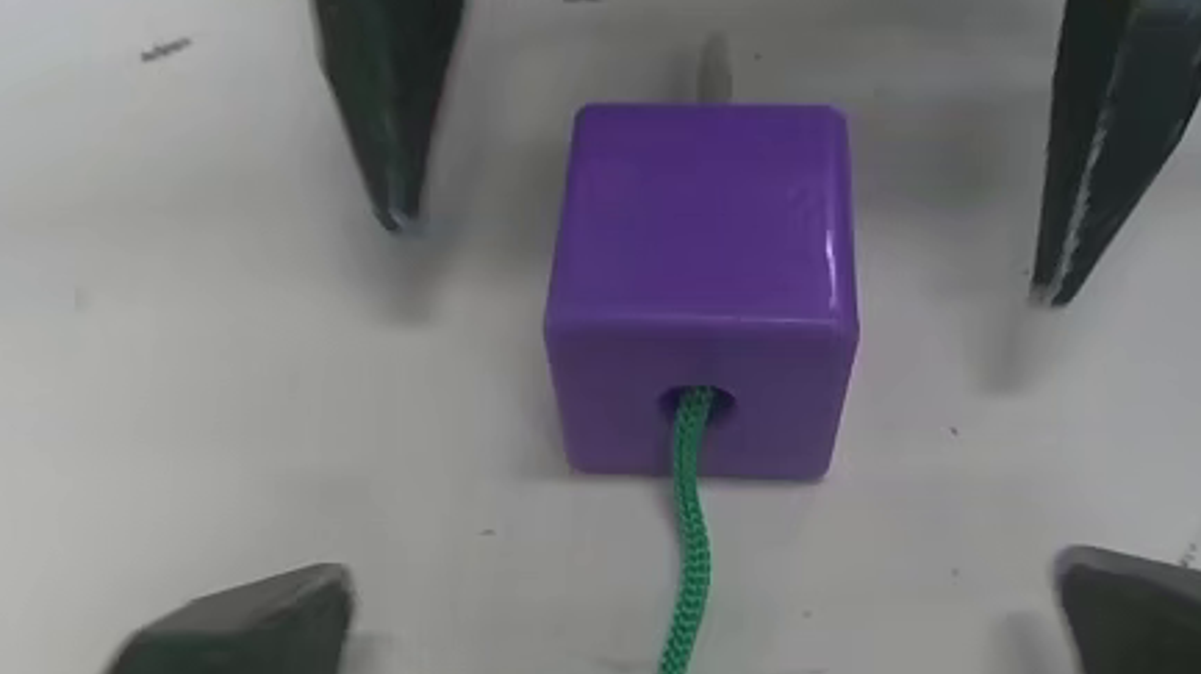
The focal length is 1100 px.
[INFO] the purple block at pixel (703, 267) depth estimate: 9.6 centimetres.
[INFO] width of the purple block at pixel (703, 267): 2.6 centimetres.
